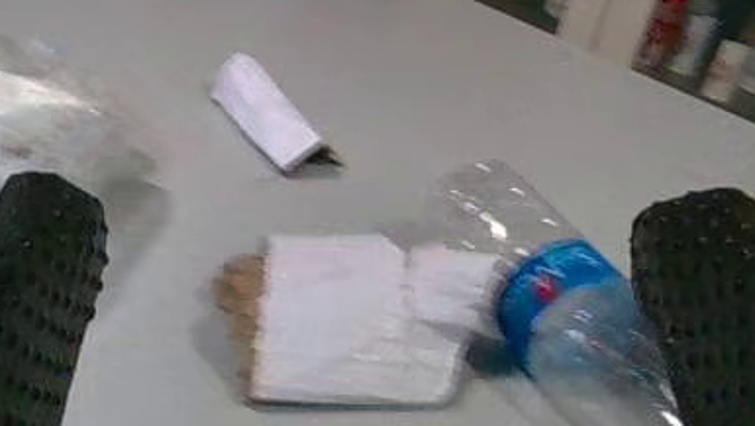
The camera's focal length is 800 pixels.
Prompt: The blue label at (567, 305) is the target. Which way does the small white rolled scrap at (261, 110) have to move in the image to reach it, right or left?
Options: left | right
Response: right

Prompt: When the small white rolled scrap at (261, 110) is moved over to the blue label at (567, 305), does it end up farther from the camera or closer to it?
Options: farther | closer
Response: closer

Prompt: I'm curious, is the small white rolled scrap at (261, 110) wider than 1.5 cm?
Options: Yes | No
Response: Yes

